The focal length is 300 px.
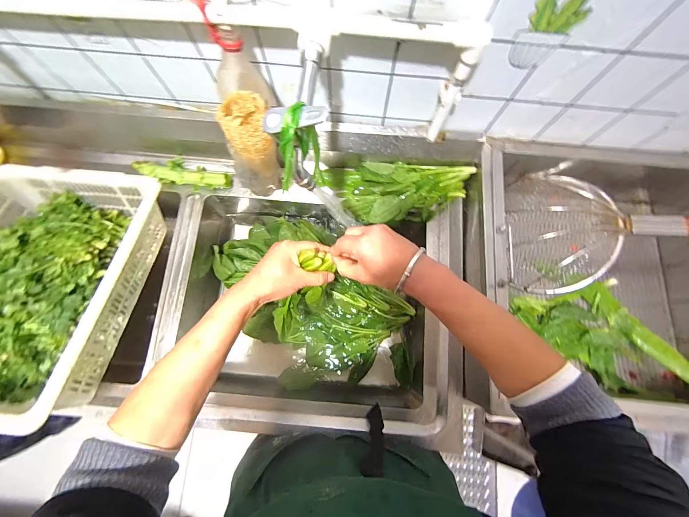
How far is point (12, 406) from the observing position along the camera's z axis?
51.7cm

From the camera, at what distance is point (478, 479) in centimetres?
116.4

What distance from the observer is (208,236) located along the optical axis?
72.3cm

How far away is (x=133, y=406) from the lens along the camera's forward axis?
306 mm

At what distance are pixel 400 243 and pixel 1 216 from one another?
872mm

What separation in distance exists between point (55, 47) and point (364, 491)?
0.756 metres

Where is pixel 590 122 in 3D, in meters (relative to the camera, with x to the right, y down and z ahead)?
(0.509, -0.281, 0.623)

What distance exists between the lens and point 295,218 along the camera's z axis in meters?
0.769

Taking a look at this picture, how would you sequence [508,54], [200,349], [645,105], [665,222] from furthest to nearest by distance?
[665,222], [645,105], [508,54], [200,349]

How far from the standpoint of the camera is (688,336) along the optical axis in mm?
613

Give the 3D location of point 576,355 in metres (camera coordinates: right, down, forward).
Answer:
(0.486, 0.204, 0.630)

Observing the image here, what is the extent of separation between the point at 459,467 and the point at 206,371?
4.116ft

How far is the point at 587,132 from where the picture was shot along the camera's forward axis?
0.633 m

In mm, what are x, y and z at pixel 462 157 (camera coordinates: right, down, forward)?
(242, -207, 615)

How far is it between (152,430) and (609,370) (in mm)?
792

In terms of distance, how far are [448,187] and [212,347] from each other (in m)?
0.540

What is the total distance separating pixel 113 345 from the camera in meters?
0.605

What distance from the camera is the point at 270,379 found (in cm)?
68.2

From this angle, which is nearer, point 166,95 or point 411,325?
point 166,95

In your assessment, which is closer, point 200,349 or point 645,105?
point 200,349

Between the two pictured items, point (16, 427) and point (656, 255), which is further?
point (656, 255)

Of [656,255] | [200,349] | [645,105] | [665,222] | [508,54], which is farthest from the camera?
[656,255]

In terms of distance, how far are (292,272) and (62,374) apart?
414mm
